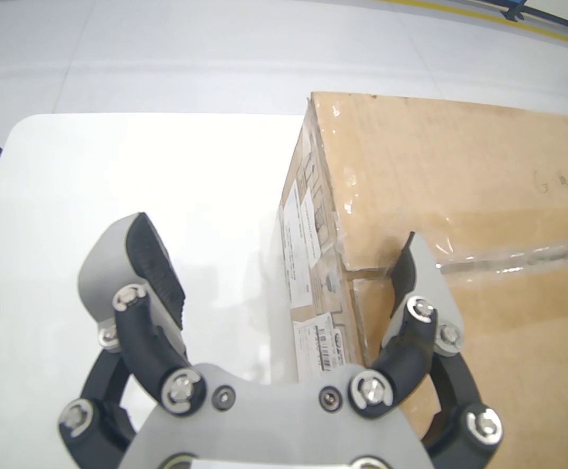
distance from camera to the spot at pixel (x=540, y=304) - 5.1 inches
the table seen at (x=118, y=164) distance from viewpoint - 11.5 inches
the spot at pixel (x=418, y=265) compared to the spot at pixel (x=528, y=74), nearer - the spot at pixel (x=418, y=265)
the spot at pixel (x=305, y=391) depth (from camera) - 2.5 inches
